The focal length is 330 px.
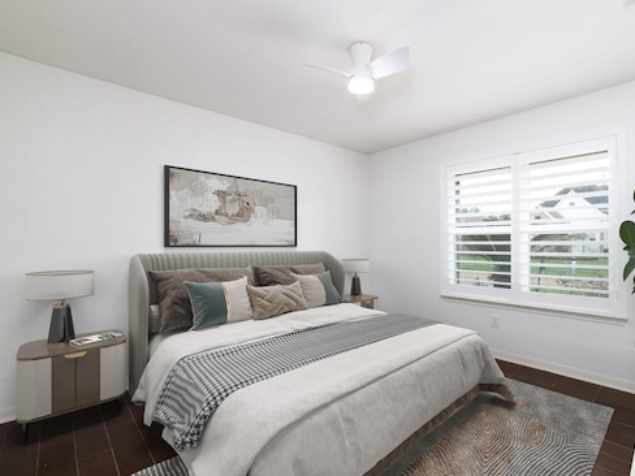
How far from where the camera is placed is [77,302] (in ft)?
9.52

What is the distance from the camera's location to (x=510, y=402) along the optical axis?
2.48 m

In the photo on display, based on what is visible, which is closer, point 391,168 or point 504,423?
point 504,423

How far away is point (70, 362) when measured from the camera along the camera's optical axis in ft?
8.03

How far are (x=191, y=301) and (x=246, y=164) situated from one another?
173cm

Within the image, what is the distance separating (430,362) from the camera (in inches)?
80.7

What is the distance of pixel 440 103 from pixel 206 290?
2.77 meters

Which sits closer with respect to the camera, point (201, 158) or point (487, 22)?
point (487, 22)

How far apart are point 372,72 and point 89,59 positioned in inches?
84.4

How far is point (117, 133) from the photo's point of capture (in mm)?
3096

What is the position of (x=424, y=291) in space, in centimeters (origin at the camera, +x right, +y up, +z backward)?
(143, -71, -419)

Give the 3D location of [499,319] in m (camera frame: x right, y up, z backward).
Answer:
(2.04, -0.91, -3.47)

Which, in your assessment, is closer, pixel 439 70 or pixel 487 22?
pixel 487 22

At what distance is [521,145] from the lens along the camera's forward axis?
329 centimetres

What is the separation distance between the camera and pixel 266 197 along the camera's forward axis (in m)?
3.93

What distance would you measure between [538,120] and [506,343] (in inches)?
94.2

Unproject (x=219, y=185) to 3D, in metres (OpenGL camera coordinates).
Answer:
(-0.99, 0.54, -3.59)

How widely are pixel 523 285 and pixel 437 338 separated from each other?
167 centimetres

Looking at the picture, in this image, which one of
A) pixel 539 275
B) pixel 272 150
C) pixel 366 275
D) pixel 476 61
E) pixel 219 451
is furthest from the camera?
pixel 366 275

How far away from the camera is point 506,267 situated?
11.3 ft

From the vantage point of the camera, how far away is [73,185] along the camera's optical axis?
290 cm

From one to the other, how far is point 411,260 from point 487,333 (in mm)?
1301

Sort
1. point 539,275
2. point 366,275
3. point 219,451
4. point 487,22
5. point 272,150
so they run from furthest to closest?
1. point 366,275
2. point 272,150
3. point 539,275
4. point 487,22
5. point 219,451
